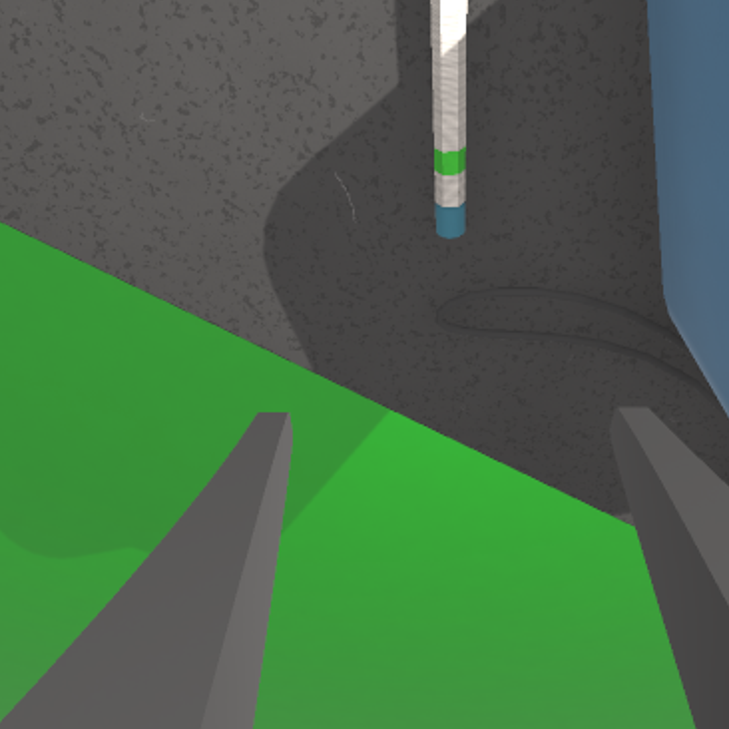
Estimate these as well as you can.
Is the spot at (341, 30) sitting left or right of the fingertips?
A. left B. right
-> A
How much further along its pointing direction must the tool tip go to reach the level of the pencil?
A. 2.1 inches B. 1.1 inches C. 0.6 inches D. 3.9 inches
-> D
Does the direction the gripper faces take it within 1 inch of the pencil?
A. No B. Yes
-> A
